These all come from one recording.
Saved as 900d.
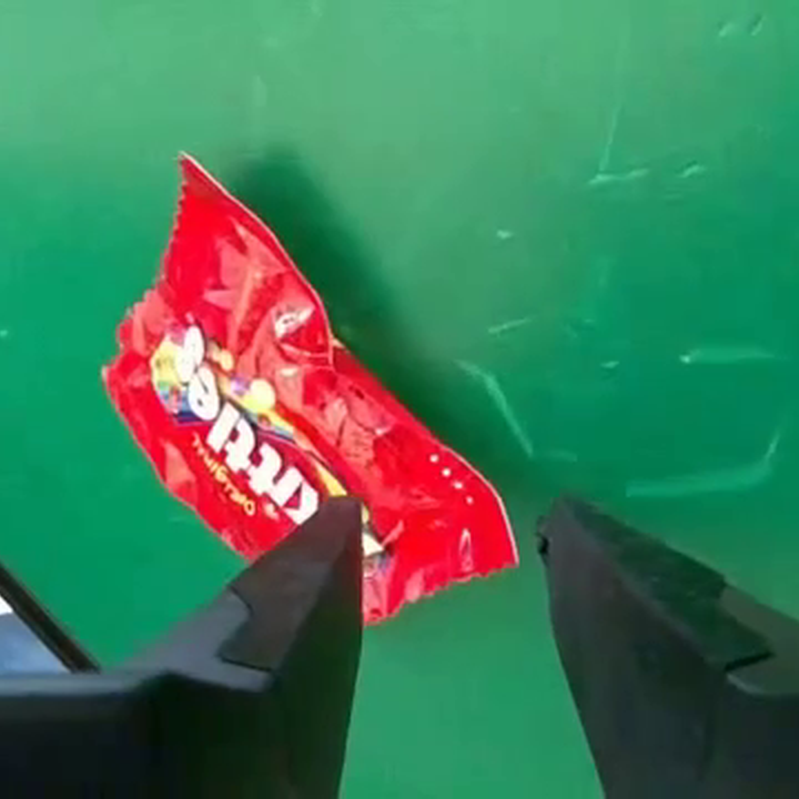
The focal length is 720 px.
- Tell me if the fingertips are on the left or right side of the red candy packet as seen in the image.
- Right.
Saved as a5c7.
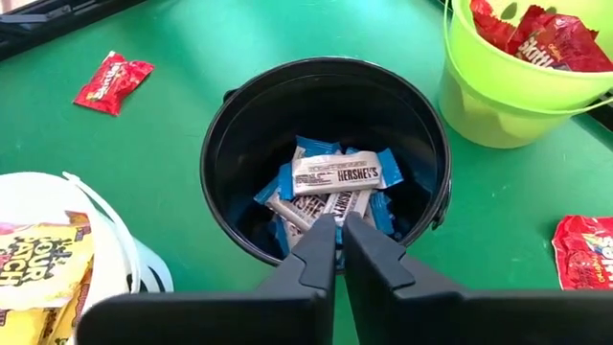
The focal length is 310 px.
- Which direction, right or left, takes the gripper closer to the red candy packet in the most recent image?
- Right.
